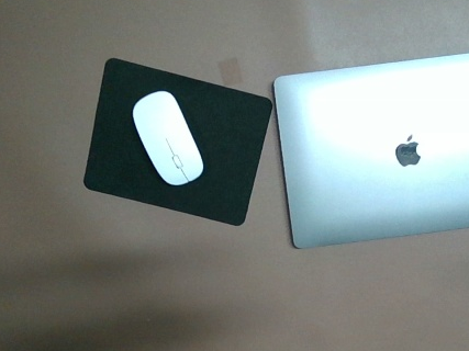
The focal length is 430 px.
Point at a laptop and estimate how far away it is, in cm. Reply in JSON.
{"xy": [405, 147], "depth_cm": 52.1}
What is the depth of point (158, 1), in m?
0.49
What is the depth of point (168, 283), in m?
0.55
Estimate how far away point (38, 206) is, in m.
0.53
